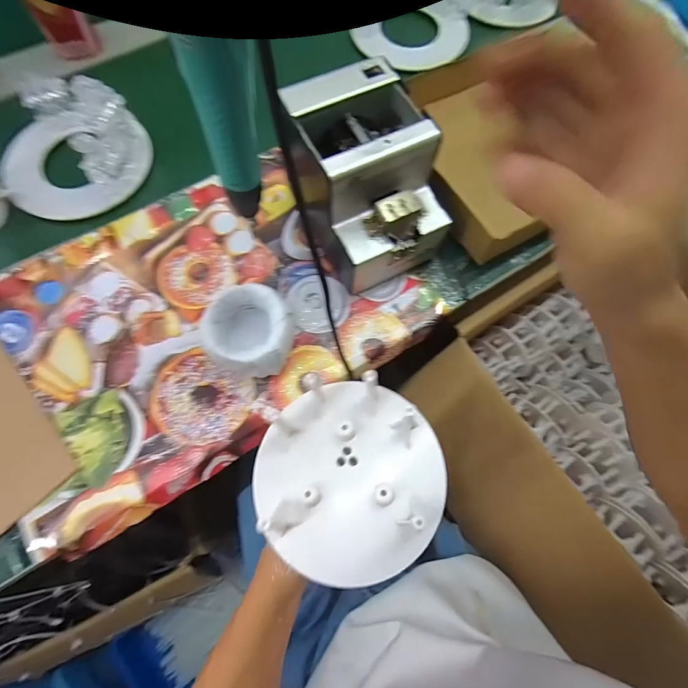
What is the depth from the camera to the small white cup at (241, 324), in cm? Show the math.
Opposite edges: (199, 330), (295, 330)
Actual size across the line of sight ≈ 10.5 cm
Size in the image = 295 - 199 = 96 px
Focal length ≈ 360 px
Distance = focal length * actual size / size in the image = 360 * 10.5 / 96 = 39.4 cm
